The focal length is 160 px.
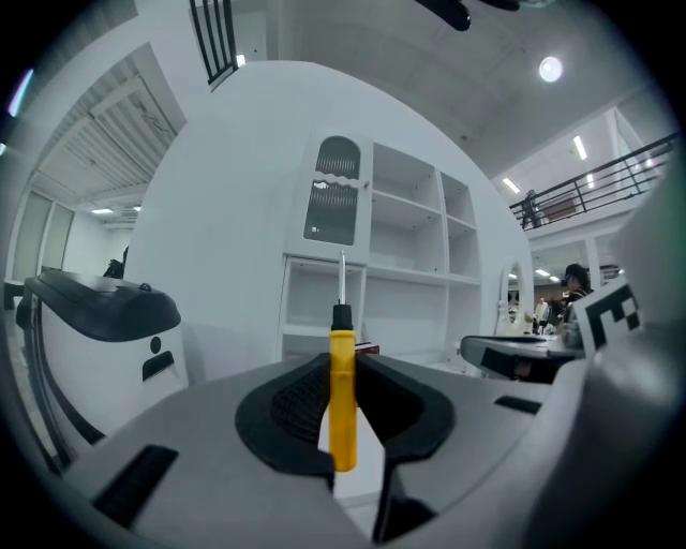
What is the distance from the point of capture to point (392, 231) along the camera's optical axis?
0.92m

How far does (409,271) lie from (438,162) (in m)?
1.20

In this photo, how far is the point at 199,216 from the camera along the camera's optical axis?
2.338 ft

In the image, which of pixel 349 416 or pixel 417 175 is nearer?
pixel 349 416

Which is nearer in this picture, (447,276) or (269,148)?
(447,276)

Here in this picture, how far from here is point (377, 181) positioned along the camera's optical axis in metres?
0.93

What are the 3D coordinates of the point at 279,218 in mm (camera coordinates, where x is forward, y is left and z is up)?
(803, 327, 299)

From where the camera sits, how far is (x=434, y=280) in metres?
0.77

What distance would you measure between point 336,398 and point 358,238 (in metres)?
0.55

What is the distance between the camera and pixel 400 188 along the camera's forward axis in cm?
96.7

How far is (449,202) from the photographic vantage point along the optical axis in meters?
0.98

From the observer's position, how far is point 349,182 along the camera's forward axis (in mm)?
609

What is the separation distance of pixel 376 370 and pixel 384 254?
861 millimetres

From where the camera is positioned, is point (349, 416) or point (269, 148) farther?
point (269, 148)

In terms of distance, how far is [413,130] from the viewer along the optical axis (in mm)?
1098

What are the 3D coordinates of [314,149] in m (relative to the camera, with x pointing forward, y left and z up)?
(0.598, 0.114, 0.546)

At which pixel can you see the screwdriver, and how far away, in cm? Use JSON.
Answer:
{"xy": [342, 392], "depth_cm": 9.3}

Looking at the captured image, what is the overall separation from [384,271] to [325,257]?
27.6 cm
